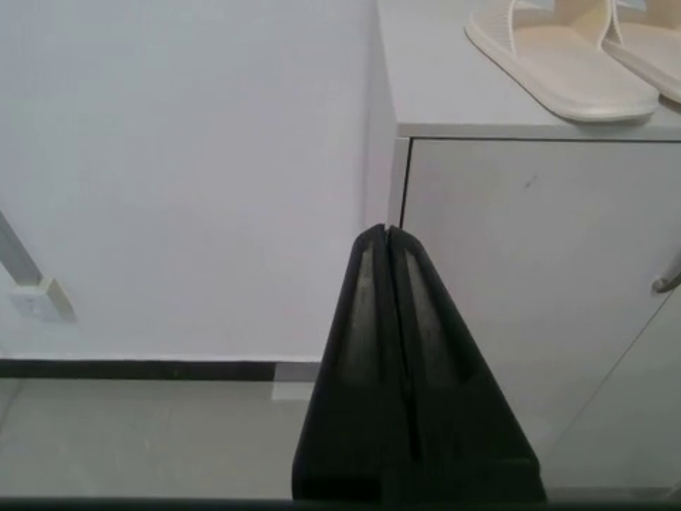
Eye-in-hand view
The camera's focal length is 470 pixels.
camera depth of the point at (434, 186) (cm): 26.7
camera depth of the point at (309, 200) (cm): 58.9
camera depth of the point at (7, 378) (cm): 85.5
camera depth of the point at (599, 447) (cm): 54.6
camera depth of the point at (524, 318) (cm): 36.0
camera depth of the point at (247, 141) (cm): 53.5
